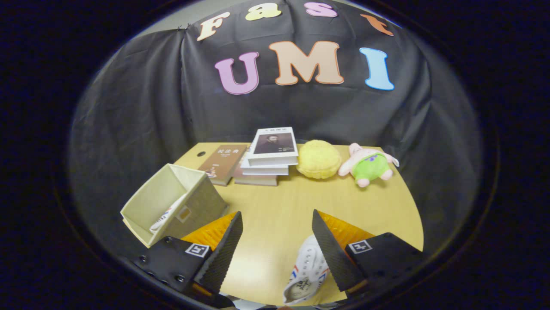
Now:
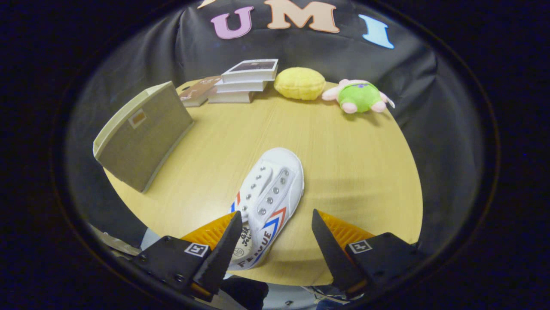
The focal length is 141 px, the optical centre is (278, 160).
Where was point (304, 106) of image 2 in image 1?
[324, 184]
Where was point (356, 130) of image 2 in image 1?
[369, 198]
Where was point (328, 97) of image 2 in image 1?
[344, 172]
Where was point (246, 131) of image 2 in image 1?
[283, 217]
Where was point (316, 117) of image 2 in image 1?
[338, 196]
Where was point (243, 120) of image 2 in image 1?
[277, 205]
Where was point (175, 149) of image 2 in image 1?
hidden
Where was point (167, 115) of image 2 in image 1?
[205, 205]
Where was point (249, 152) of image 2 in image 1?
[291, 237]
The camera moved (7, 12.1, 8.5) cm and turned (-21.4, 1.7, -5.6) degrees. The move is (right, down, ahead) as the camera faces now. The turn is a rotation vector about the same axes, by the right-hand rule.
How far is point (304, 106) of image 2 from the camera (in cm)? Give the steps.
Match in image 1: (324, 184)
Lens distortion: too large to triangulate
Depth by eye ≈ 38.9 cm
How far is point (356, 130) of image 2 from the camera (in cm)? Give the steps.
Match in image 1: (369, 198)
Lens distortion: too large to triangulate
Depth by eye ≈ 32.6 cm
